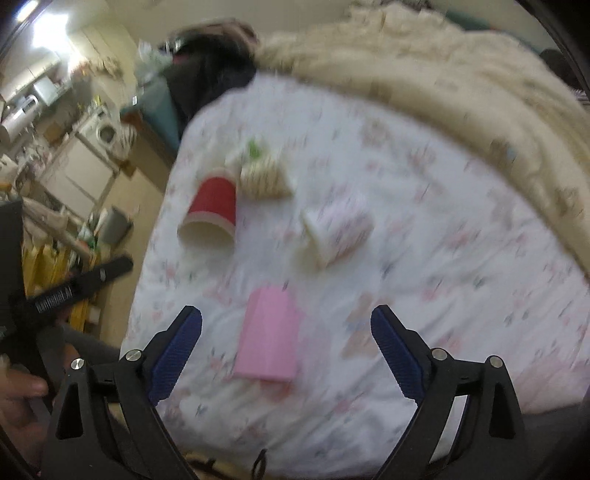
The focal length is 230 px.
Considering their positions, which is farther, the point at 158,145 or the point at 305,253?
the point at 158,145

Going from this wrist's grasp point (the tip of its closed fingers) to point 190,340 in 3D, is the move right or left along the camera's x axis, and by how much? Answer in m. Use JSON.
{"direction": "left", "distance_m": 0.049}

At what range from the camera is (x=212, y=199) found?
307 millimetres

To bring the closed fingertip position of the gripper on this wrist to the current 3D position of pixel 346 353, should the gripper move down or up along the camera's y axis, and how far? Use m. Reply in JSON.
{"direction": "down", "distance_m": 0.080}

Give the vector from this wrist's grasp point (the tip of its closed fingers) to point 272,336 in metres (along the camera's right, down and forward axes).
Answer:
(-0.014, 0.054, 0.084)

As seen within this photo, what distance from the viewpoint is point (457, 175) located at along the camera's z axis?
27.0 centimetres

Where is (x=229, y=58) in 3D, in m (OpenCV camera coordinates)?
(-0.283, -0.938, 0.824)

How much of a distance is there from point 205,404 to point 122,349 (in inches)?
7.05

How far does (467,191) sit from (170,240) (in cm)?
50.6

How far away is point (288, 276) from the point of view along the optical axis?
29.5 centimetres

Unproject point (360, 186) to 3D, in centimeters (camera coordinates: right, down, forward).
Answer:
(11.5, -9.1, 33.1)

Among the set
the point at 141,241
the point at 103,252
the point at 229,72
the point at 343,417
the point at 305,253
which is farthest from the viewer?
the point at 103,252

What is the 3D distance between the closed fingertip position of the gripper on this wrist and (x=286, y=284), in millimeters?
161

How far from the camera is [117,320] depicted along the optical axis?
1.04 metres

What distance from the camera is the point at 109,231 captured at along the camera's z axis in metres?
1.24

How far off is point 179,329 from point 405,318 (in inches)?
8.99

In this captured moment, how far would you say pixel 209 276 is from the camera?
32.7 centimetres

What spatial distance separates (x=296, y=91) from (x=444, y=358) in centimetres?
68.2

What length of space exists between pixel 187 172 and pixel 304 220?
0.35m

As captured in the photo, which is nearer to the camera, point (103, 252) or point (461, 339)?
point (461, 339)

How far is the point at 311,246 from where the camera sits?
1.002 feet

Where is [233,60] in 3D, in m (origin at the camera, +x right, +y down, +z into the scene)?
(-0.262, -0.930, 0.842)

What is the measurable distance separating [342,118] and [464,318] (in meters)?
0.44

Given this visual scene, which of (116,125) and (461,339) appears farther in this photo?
(116,125)

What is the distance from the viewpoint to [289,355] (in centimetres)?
21.2

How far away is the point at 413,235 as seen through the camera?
266mm

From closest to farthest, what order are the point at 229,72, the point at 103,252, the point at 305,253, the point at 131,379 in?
the point at 131,379 → the point at 305,253 → the point at 229,72 → the point at 103,252
